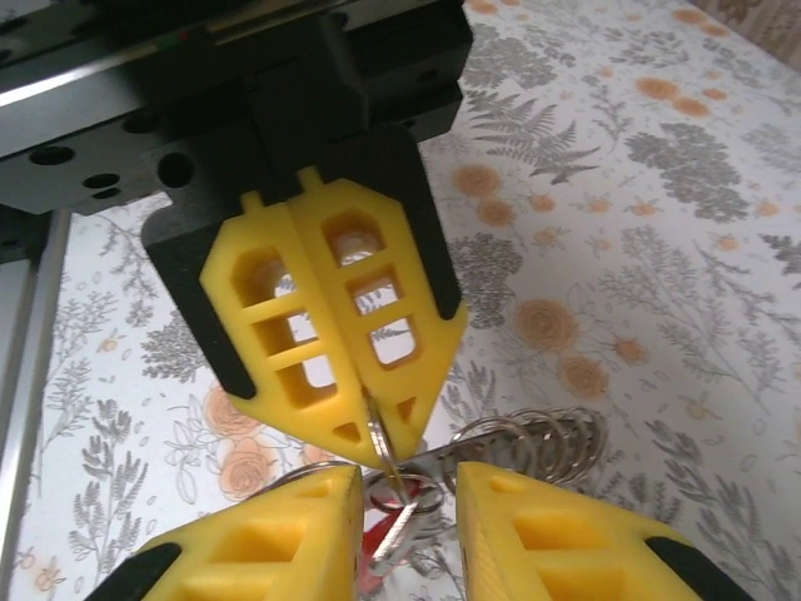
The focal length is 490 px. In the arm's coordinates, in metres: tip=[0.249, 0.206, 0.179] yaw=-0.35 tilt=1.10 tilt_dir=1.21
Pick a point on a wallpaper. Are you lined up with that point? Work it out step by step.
Wallpaper: at (616, 169)
Going straight down, the gripper lands at: (408, 515)
Offset right in the picture: about 0.183 m
Offset up in the picture: about 0.307 m
Picture right, in the arm's axes = (cos(yaw), sin(yaw)) = (cos(-0.35), sin(-0.35)) = (0.939, -0.343)
Picture up, in the arm's axes = (-sin(yaw), cos(yaw)) = (0.343, 0.939)
Move = offset right * picture right + offset up * picture up = 0.183 * (0.939, -0.343) + 0.307 * (0.343, 0.939) = (0.277, 0.226) m
New position = tip + move = (0.249, 0.206) + (0.277, 0.226) = (0.526, 0.432) m
Distance to move = sqrt(0.277^2 + 0.226^2) = 0.357 m
Lined up (within 0.02 m)? 0.357 >= 0.02, so no
